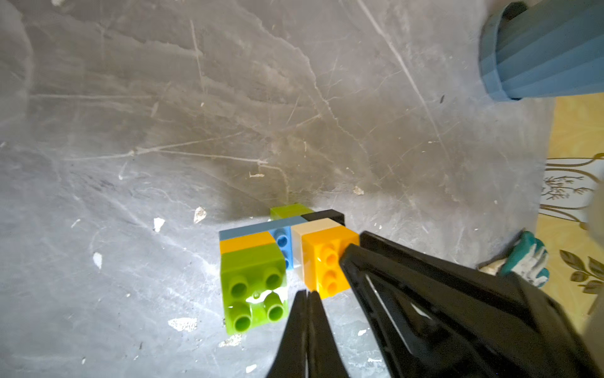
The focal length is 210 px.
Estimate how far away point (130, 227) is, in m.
0.159
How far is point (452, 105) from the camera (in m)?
0.302
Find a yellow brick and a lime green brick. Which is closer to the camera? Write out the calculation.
Yellow brick: pixel (252, 240), depth: about 13.0 cm
Lime green brick: pixel (280, 210), depth: about 19.3 cm
Depths: 13.0 < 19.3
Answer: yellow brick
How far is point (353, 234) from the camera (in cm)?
13.0
